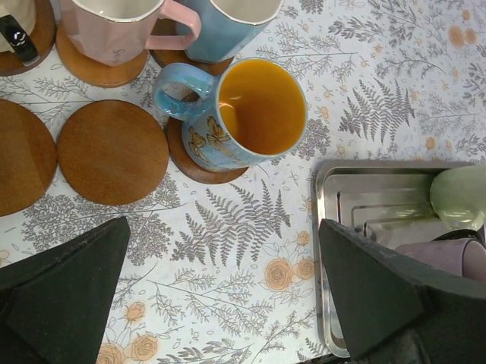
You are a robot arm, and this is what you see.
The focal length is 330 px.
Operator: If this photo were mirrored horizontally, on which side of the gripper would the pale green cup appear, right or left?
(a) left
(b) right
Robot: a
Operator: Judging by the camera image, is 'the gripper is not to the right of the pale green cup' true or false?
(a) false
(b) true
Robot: b
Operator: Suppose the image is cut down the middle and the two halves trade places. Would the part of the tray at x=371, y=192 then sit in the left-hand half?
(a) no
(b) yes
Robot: b
